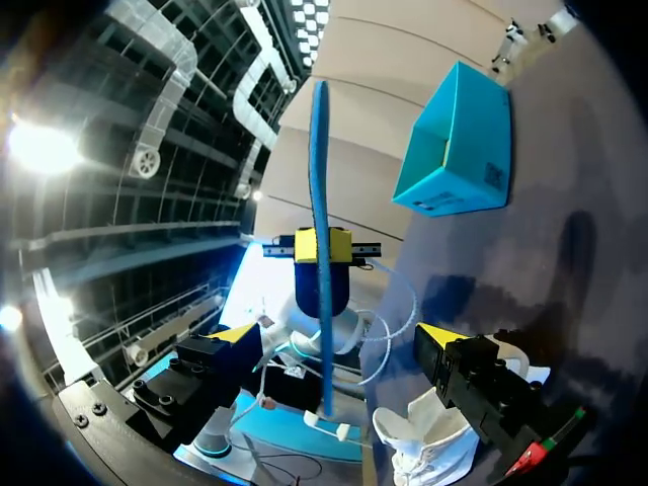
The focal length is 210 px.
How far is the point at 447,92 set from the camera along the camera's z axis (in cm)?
37.9

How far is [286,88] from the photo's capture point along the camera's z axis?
465.0 centimetres

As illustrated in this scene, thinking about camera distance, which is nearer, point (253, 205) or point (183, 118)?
point (183, 118)

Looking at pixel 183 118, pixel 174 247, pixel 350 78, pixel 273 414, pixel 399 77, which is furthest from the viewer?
pixel 174 247

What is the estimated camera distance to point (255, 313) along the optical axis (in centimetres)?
175.7

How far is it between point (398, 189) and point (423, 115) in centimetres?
26.1

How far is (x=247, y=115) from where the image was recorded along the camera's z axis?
4161mm

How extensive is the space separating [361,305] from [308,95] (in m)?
2.176

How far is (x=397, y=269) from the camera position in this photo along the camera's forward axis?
2.700ft

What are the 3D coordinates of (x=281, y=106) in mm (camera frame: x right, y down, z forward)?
(-1654, -4192, 5112)

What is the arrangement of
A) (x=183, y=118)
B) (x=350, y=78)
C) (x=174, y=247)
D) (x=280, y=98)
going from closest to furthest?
(x=350, y=78), (x=183, y=118), (x=174, y=247), (x=280, y=98)

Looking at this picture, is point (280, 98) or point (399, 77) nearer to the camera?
point (399, 77)

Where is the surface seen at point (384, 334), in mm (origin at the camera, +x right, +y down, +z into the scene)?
(164, 304, 706)

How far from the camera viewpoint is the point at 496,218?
1.011 ft

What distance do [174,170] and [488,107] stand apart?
5.062 meters

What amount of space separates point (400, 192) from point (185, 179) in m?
4.999

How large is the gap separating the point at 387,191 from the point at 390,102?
0.955m

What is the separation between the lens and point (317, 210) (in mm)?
120

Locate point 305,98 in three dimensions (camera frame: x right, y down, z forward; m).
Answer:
(-0.315, -1.441, 1.658)

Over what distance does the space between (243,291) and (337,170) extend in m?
1.363

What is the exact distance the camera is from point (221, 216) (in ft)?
17.856

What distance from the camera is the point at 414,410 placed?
7.35 inches

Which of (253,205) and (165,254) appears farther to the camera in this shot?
(253,205)
